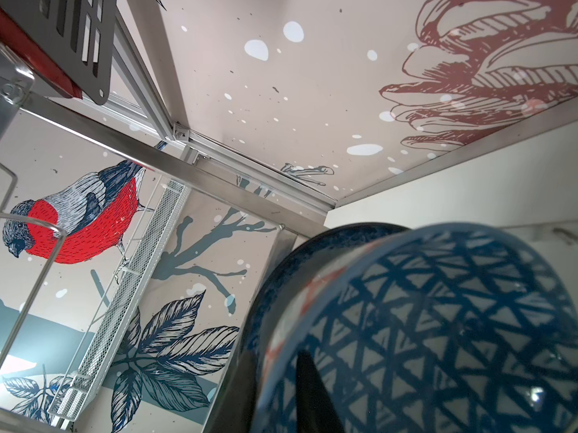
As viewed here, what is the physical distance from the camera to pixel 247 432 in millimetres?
66

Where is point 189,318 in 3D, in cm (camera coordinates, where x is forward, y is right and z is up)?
(61.9, -23.1, -22.0)

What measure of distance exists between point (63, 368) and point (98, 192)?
0.36 meters

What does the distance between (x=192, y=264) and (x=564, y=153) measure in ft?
2.05

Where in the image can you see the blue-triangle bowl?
(433,328)

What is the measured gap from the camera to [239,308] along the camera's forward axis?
64.2 cm

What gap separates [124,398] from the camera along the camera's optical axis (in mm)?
579

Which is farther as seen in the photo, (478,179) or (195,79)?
(195,79)

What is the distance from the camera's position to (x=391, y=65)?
10.43 inches

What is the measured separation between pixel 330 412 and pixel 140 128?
712mm

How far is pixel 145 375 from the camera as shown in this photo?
59.1cm

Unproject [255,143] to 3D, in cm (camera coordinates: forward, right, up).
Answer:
(56.2, -7.3, 14.5)

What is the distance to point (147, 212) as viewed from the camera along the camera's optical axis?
0.62m

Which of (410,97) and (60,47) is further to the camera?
(410,97)

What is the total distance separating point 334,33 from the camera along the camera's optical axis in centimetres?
25.7

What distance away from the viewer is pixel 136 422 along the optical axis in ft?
1.90

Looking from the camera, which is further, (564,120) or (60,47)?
(564,120)

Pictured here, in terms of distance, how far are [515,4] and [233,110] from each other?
15.29 inches
